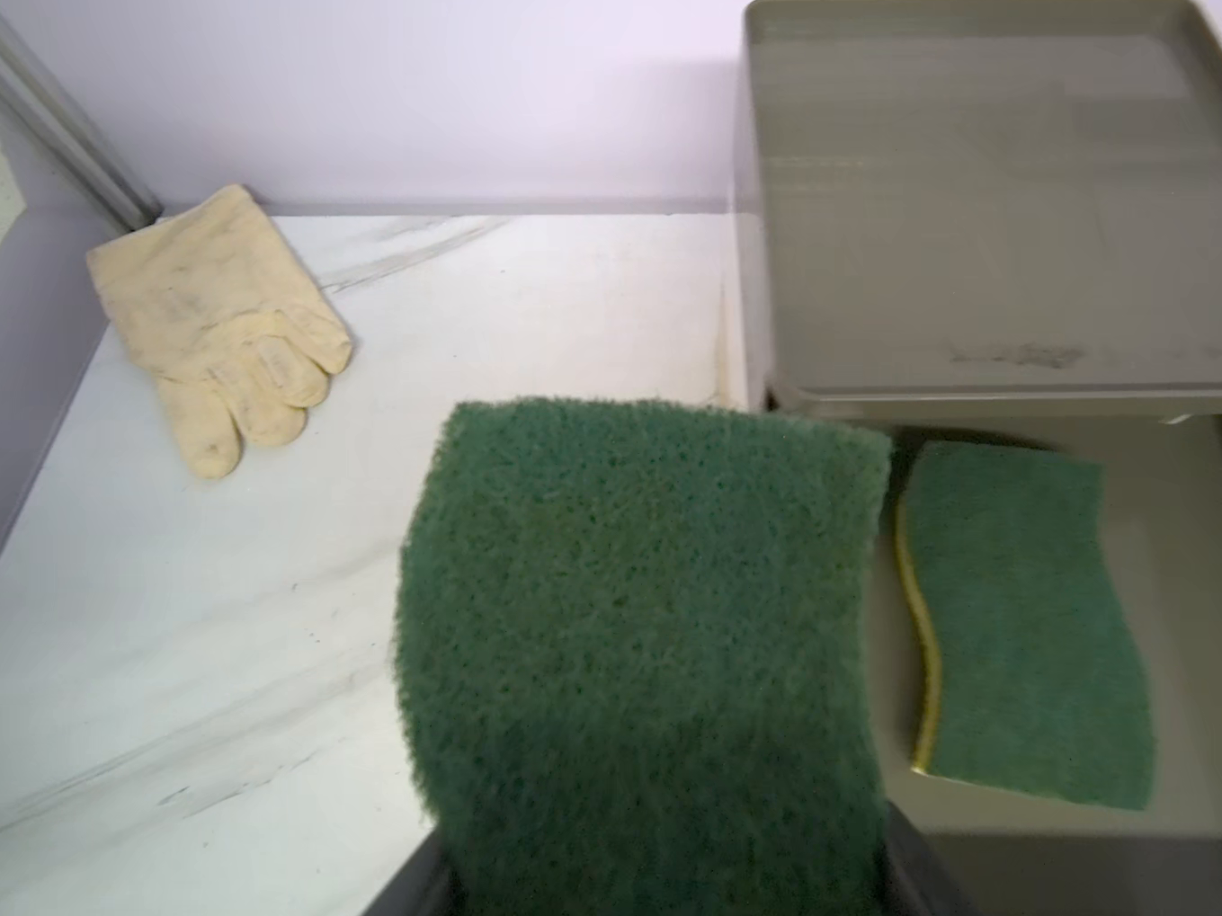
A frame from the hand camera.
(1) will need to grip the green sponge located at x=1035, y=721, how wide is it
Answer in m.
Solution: 0.067m
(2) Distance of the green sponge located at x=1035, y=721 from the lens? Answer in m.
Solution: 0.193m
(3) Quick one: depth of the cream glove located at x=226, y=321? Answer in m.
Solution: 0.464m
